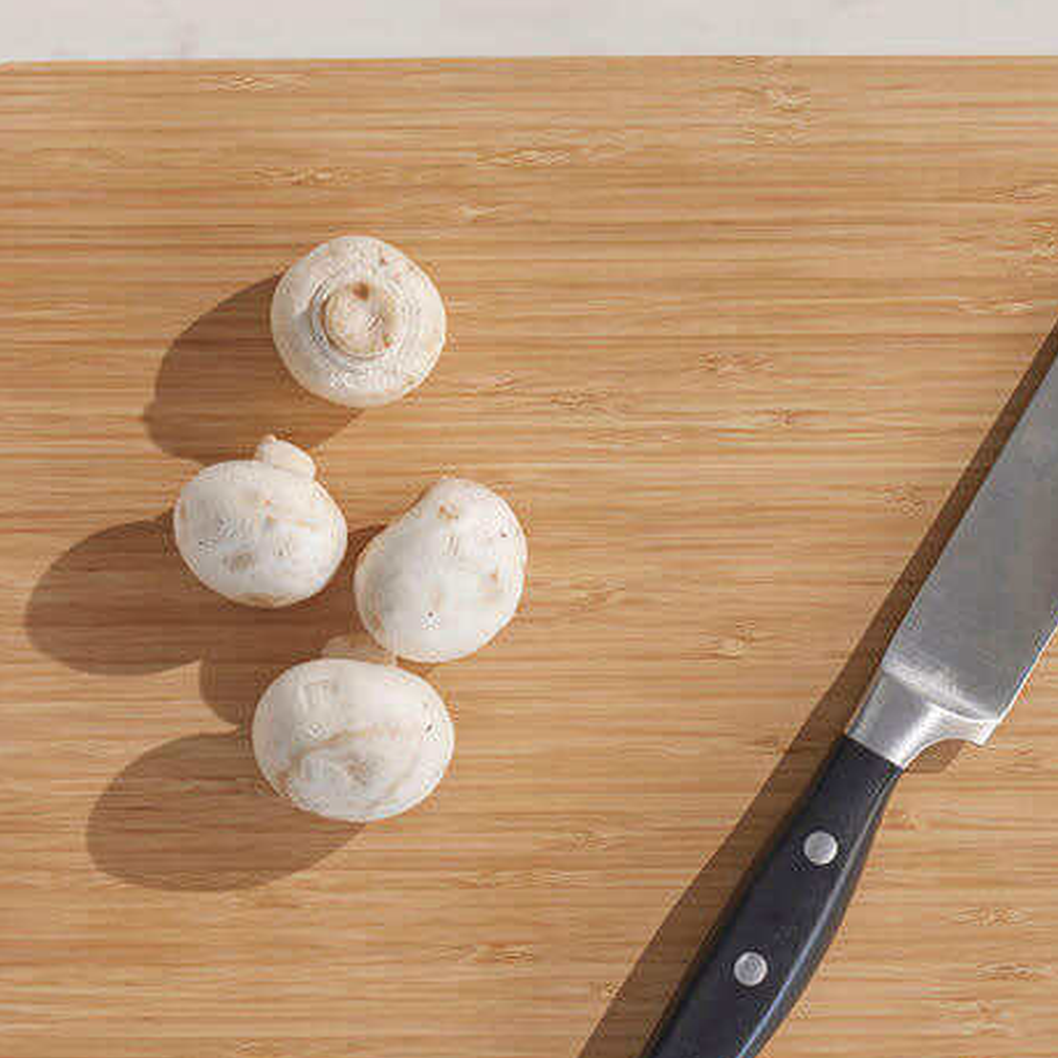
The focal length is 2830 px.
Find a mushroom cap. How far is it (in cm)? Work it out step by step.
Pixel: (353, 737)
Endpoints: (251, 725), (450, 751)
Size in the image = √((450 - 251)² + (751 - 725)²) = 201 px
Physical size ≈ 4.7 cm
Distance from the camera = focal length × physical size / size in the image = 2830 × 4.7 / 201 = 66.2 cm
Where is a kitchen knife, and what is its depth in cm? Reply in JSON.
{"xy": [998, 579], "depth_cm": 69.2}
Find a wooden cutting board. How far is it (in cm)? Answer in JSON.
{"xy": [772, 556], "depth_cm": 70.3}
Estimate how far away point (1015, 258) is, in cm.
70.1
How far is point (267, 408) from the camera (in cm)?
70.1
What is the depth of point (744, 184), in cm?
70.0
